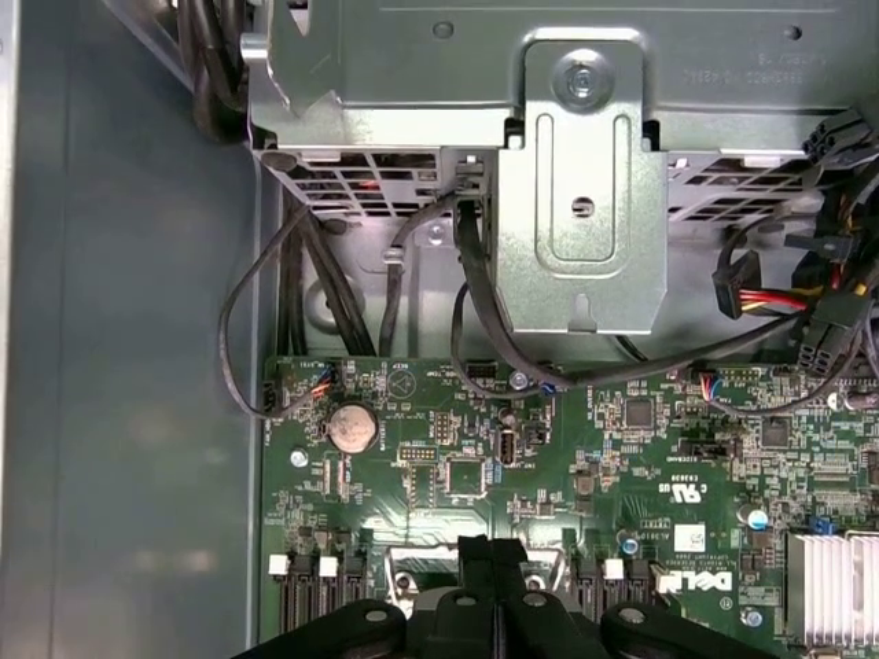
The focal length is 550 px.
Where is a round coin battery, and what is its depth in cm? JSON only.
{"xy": [352, 426], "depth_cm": 22.9}
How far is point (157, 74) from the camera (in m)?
0.151
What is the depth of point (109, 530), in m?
0.134
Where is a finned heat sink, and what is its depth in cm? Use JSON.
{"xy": [831, 592], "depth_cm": 22.0}
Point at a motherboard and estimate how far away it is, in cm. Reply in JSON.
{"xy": [550, 466], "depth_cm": 23.3}
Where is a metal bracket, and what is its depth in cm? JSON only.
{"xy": [583, 206], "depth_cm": 15.4}
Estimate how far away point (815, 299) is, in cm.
15.3
